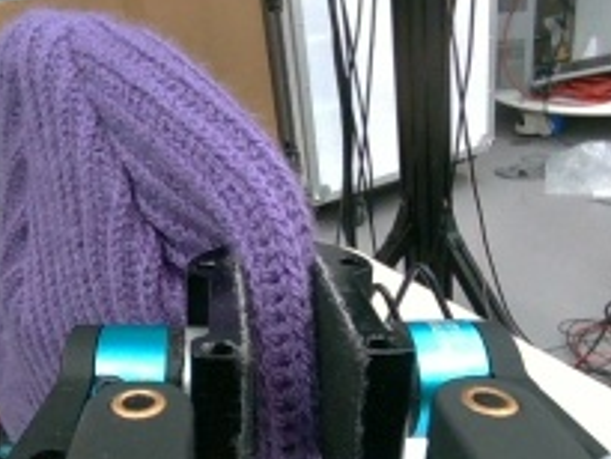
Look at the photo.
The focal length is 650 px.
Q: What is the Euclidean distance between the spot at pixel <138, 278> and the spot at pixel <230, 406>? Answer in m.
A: 0.05 m
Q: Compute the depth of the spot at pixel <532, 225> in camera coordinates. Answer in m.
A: 2.13 m
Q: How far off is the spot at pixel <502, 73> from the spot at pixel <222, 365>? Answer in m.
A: 2.97 m
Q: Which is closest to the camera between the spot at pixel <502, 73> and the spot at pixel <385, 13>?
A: The spot at pixel <385, 13>
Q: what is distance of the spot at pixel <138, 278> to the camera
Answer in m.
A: 0.13 m
